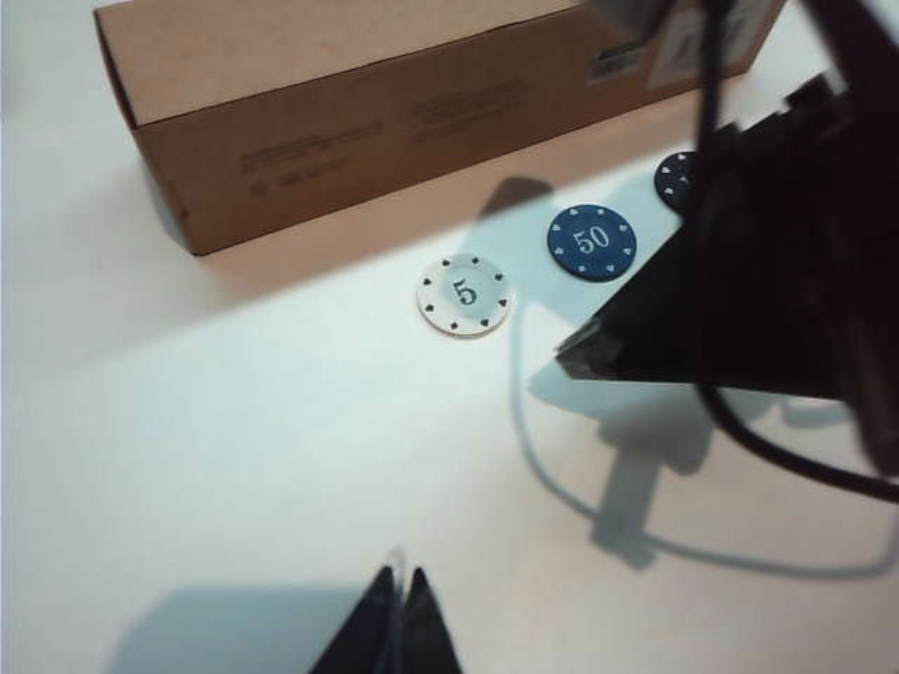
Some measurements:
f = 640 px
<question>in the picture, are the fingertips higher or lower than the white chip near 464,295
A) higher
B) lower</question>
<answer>B</answer>
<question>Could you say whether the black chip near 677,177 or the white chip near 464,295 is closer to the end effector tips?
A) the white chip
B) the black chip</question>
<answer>A</answer>
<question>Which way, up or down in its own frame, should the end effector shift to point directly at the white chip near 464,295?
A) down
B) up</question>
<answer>A</answer>
